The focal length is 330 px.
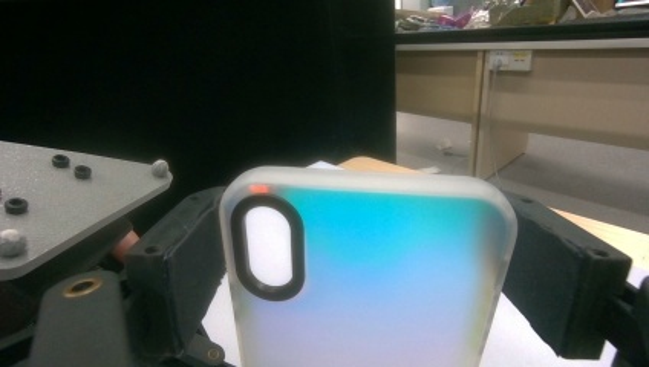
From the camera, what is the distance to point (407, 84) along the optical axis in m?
1.792

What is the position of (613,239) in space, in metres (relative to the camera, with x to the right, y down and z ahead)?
(0.315, 0.061, 0.360)

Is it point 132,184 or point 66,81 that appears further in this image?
point 66,81

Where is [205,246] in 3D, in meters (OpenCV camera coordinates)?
(-0.030, 0.016, 0.083)

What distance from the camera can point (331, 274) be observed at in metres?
0.080

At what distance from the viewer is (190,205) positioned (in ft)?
0.289

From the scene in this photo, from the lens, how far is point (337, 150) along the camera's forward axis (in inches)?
63.03

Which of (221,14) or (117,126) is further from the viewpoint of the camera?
(221,14)

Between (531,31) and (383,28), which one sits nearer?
(531,31)

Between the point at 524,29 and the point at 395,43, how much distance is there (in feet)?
1.425

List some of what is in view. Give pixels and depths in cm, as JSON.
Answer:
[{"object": "case", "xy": [383, 276], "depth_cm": 8.0}]

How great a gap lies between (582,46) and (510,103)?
32.8 centimetres

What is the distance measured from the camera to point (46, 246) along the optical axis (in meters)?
0.082

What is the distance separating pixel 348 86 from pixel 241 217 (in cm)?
146.0

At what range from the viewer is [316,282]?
3.21 inches

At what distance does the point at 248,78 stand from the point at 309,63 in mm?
302

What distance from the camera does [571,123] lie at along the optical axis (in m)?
1.326

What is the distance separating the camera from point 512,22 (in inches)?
54.10
